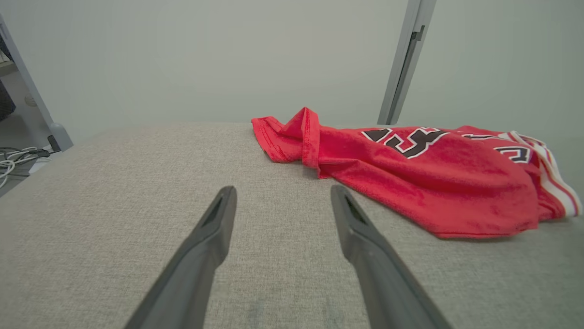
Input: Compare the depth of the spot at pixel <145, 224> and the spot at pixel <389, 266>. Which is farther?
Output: The spot at pixel <145, 224>
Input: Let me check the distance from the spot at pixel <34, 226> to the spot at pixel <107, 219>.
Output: ~0.072 m
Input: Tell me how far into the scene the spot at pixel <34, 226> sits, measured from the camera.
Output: ~0.205 m
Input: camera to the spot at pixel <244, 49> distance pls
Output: ~0.598 m
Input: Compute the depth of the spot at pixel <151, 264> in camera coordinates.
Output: ~0.175 m
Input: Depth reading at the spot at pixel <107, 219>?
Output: ~0.211 m
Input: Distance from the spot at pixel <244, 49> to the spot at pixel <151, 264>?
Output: ~0.558 m
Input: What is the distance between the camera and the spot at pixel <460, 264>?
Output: ~0.181 m
